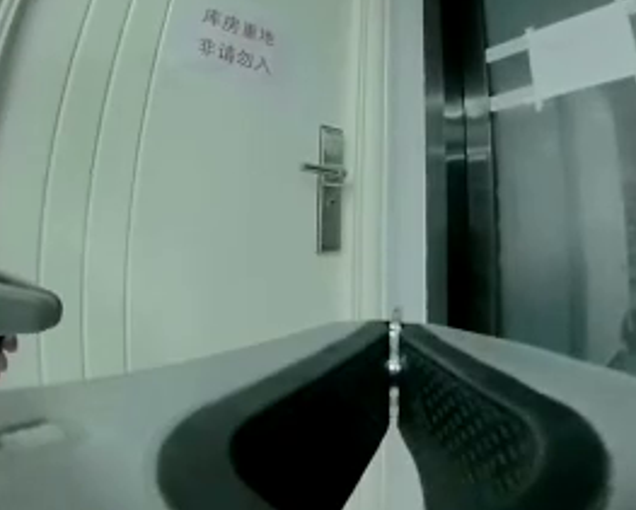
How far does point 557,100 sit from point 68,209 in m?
1.184

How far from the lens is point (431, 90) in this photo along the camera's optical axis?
3.429 feet

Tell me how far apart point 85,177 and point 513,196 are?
1.059 meters

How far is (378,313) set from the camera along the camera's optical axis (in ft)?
3.326

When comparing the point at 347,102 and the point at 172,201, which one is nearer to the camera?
the point at 172,201

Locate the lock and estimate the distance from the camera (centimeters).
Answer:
[327,187], 92.6 centimeters

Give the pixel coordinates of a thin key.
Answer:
(395,342)

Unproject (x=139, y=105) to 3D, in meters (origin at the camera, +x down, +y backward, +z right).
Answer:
(-0.269, -0.663, -0.362)

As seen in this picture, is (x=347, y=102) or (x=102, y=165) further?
(x=347, y=102)

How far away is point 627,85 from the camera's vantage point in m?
0.641

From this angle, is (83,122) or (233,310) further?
(233,310)

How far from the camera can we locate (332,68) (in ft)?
2.922

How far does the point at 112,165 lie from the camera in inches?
26.05

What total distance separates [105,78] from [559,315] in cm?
121.7

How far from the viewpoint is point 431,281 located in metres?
1.132

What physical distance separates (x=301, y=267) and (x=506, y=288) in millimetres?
611

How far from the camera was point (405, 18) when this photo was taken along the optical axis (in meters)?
0.971

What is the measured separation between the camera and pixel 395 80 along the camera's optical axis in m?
0.974

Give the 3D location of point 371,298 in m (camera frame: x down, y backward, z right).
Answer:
(0.118, -0.998, 0.138)
